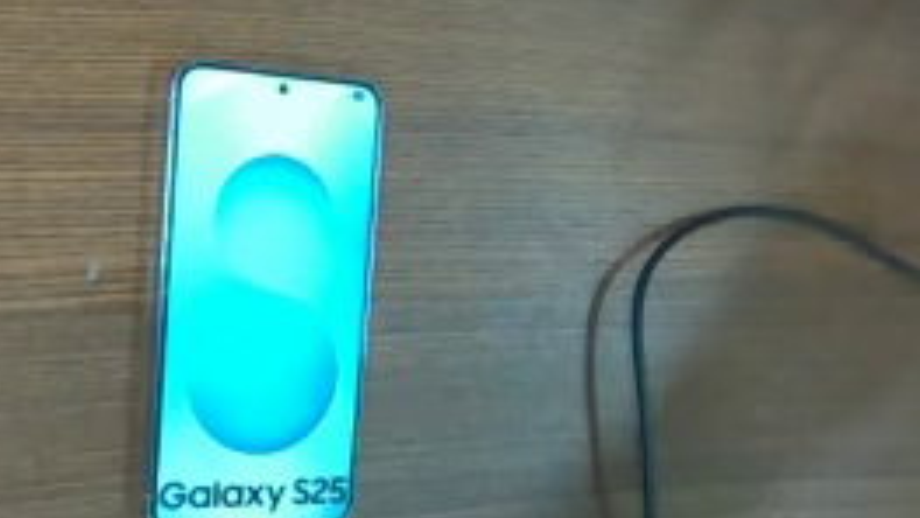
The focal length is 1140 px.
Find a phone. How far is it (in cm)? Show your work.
Position in the image: (274, 134)
Opposite edges: (161, 295), (364, 309)
Apparent size = √((364 − 161)² + (309 − 295)²) = 203 px
Physical size ≈ 6.7 cm
Distance = focal length × physical size / apparent size = 1140 × 6.7 / 203 = 37.6 cm
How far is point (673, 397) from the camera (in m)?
0.444
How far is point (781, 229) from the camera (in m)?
0.459
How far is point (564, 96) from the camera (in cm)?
40.9
